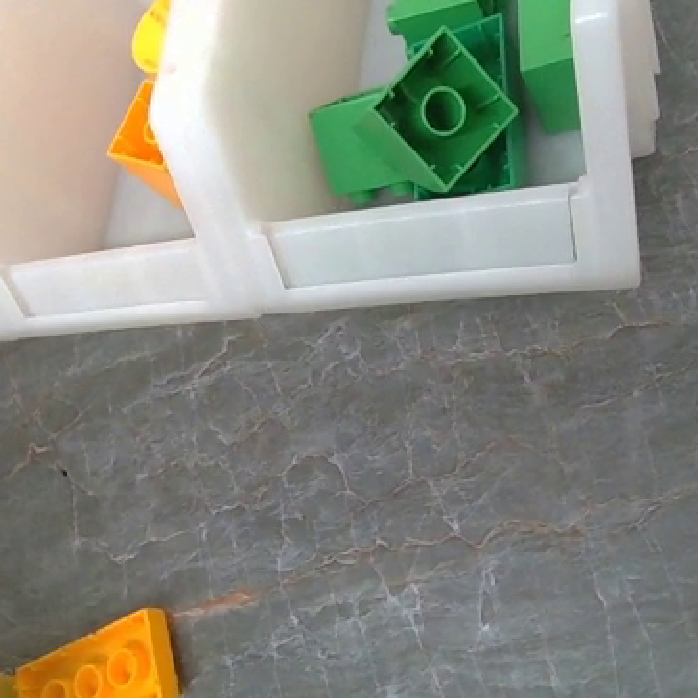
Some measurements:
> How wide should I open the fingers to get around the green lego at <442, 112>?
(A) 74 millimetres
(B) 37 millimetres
B
